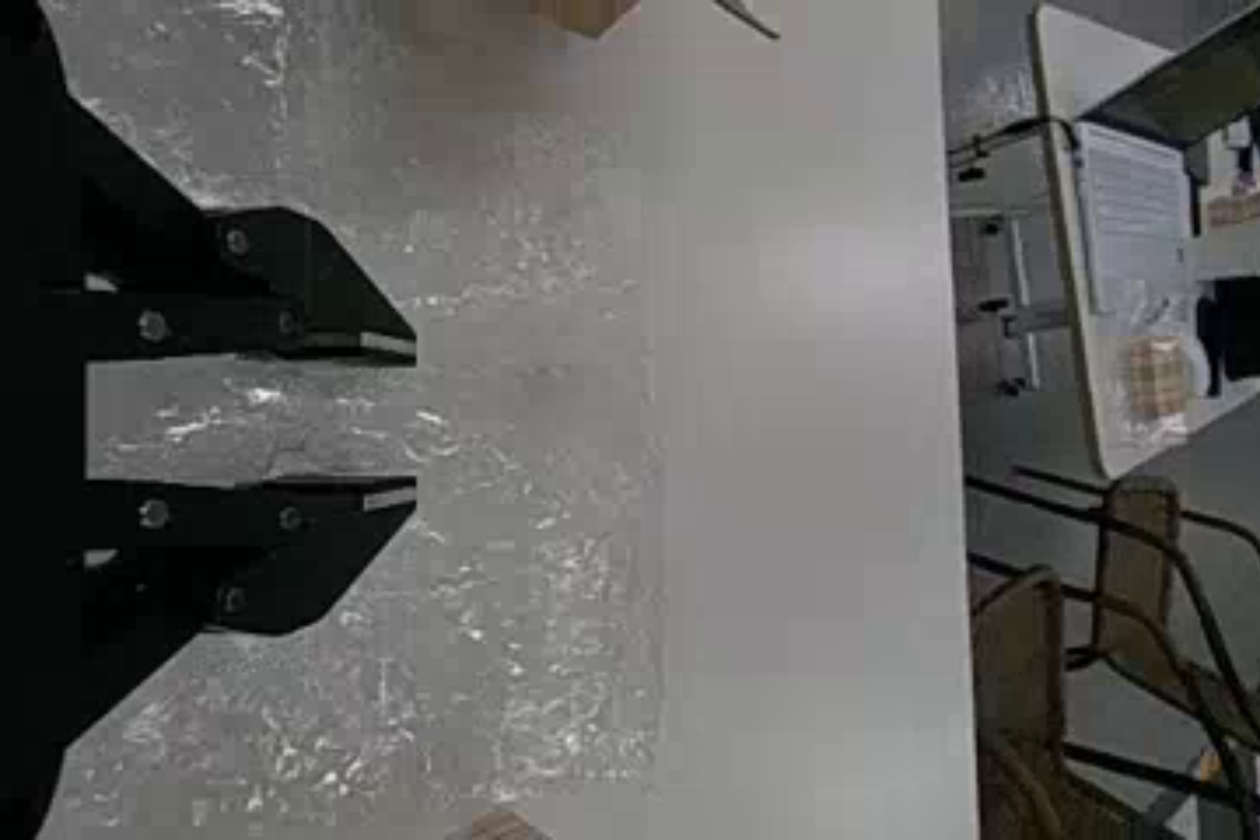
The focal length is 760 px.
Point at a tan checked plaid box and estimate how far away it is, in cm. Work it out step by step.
Pixel: (1156, 376)
Edges: (1156, 341), (1156, 418)
Apparent span = 418 - 341 = 77 px
Real span ≈ 10.1 cm
Distance = focal length * real span / apparent span = 760 * 10.1 / 77 = 99.7 cm
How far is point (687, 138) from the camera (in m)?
0.386
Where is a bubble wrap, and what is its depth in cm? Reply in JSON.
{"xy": [467, 694], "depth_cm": 29.4}
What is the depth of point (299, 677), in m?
0.253
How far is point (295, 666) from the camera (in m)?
0.252
